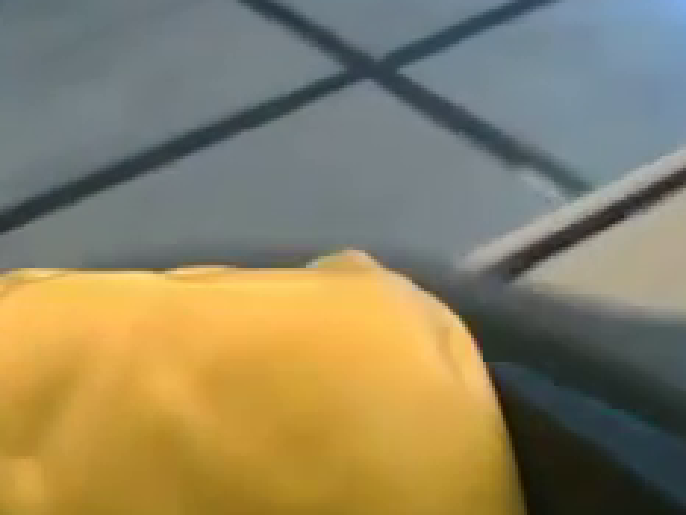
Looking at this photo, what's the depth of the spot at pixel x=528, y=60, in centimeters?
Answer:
220.3 cm
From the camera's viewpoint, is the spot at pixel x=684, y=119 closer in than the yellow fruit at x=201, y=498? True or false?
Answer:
false
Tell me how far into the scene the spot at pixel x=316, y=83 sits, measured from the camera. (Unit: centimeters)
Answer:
215.0 cm
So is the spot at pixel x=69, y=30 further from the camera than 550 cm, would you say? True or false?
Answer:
false
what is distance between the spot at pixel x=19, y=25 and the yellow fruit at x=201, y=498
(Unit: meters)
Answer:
2.603 m
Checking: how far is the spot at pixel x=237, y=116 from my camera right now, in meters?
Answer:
2.061 m
